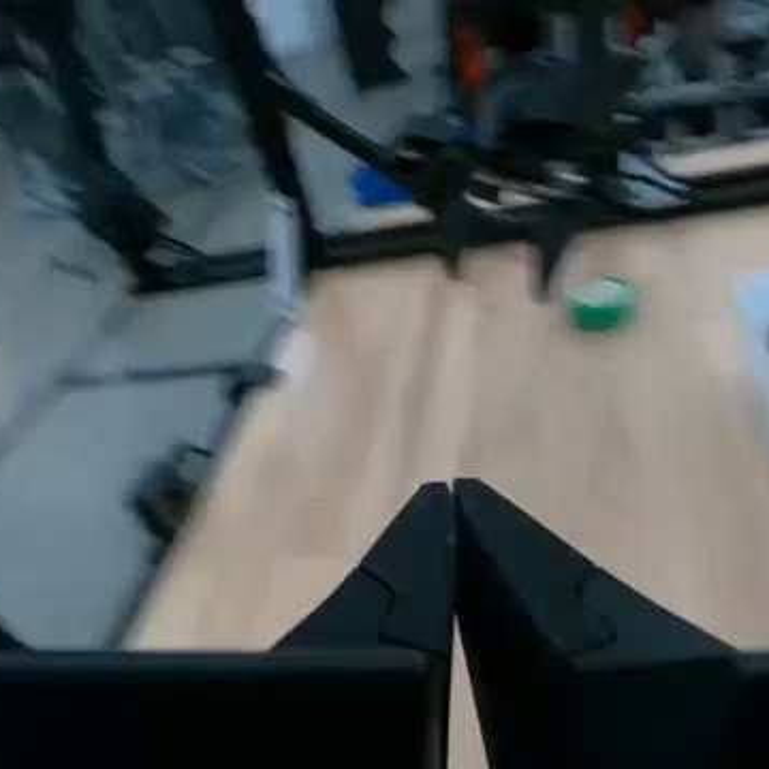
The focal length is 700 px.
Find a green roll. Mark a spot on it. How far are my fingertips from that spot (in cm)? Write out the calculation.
Where the fingertips would meet: at (448, 508), depth ≈ 10.9 cm
Green roll: at (603, 300), depth ≈ 63.3 cm
Forward = object depth - fingertip depth = 63.3 - 10.9 = 52.4 cm
Right of the fingertips ≈ 19.3 cm
Down from the fingertips ≈ -10.1 cm
Straight-line distance = √(forward² + right² + down²) = √(52.4² + 19.3² + (-10.1)²) = 56.7 cm
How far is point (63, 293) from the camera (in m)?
3.538
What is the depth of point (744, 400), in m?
0.520
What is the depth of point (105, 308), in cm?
325.7
